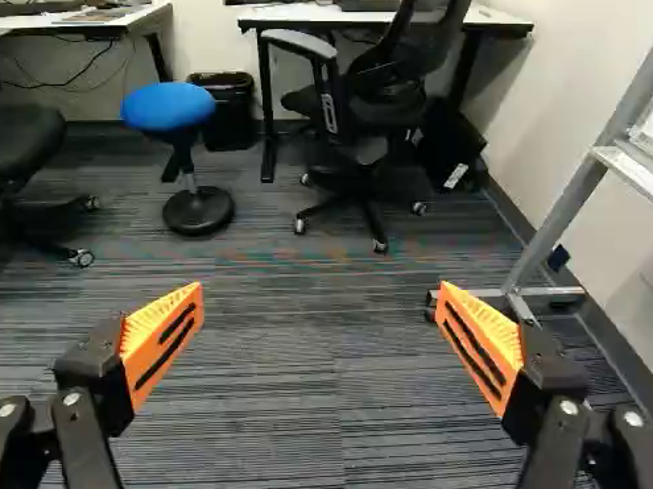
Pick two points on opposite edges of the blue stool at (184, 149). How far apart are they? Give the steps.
True span ≈ 60.9 cm
Edge pixels: (157, 84), (218, 228)
Span in pixels = √((218 - 157)² + (228 - 84)²) = 156 px
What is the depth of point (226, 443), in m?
0.834
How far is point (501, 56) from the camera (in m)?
1.552
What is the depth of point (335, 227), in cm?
148.3
